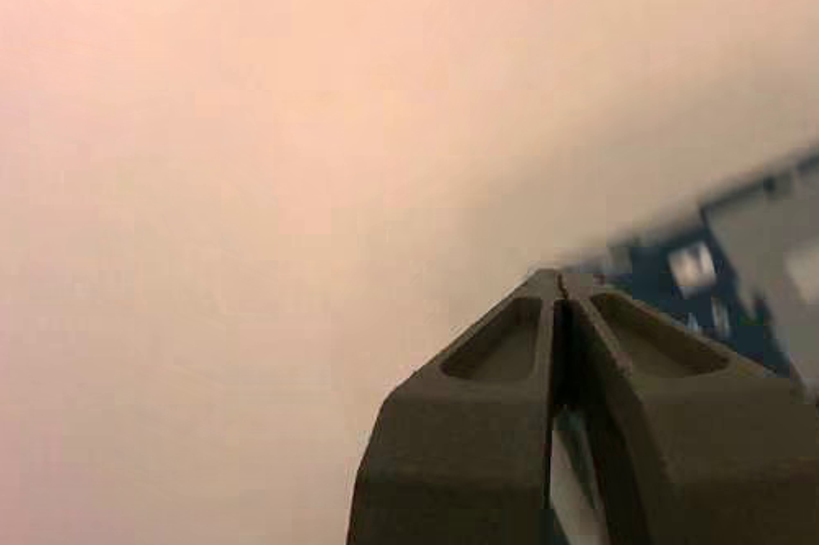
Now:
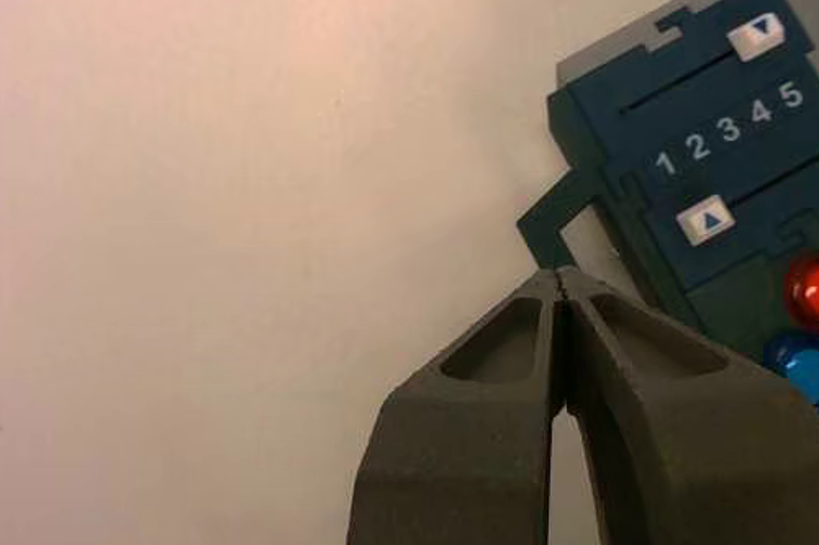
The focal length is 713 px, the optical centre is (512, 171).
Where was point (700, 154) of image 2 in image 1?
hidden
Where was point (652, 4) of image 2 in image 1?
[607, 230]
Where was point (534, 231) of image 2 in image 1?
hidden
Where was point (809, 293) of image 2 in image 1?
hidden
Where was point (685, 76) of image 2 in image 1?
[632, 296]
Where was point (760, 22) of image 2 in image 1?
[694, 249]
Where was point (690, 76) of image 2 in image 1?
[636, 297]
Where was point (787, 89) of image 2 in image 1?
[716, 314]
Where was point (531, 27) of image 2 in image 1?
[501, 240]
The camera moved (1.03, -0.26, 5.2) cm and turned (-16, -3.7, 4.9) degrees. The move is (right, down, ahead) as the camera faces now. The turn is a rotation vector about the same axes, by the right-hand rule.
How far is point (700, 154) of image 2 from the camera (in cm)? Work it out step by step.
In image 1: hidden, so can't triangulate
Depth ≈ 29.7 cm
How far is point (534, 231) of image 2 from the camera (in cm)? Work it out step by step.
In image 1: hidden, so can't triangulate
Depth ≈ 29.8 cm
